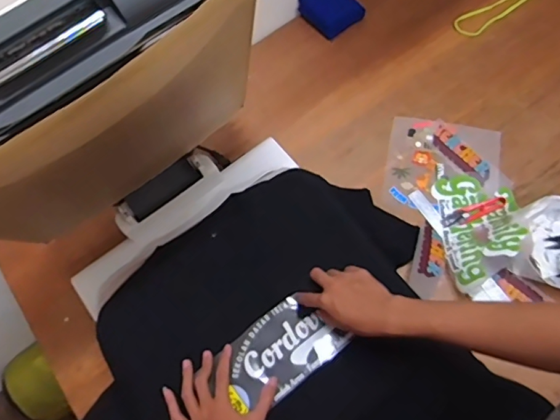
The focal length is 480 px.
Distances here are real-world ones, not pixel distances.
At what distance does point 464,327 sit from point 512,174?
0.471 m

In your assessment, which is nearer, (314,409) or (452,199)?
(314,409)

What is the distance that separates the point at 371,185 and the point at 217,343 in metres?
0.413

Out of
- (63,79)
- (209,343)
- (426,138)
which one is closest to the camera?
(63,79)

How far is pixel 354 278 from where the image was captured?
2.096 feet

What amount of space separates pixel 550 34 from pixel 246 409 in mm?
967

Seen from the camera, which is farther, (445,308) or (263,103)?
(263,103)

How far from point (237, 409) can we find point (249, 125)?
551 mm

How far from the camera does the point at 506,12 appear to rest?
100.6 cm

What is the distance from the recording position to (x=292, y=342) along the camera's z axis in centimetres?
70.3

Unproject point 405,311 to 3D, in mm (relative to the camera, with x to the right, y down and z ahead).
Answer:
(154, 125, 577)

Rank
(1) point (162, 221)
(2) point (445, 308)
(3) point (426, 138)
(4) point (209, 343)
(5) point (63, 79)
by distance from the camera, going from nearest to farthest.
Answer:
(5) point (63, 79), (2) point (445, 308), (4) point (209, 343), (1) point (162, 221), (3) point (426, 138)

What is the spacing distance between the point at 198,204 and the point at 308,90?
36.4 cm

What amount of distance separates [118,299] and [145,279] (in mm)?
47

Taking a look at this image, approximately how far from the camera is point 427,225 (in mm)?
851

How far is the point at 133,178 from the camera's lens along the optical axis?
2.515 feet

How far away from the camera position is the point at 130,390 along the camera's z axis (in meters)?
0.716

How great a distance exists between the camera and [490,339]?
1.682ft

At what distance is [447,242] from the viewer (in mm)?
829

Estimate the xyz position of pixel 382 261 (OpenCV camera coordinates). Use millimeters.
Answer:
(169, 85, 772)

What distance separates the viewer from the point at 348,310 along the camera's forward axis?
60.8 centimetres

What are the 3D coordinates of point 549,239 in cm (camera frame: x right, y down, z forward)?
(47.9, 5.3, 81.7)

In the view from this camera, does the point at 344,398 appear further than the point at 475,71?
No
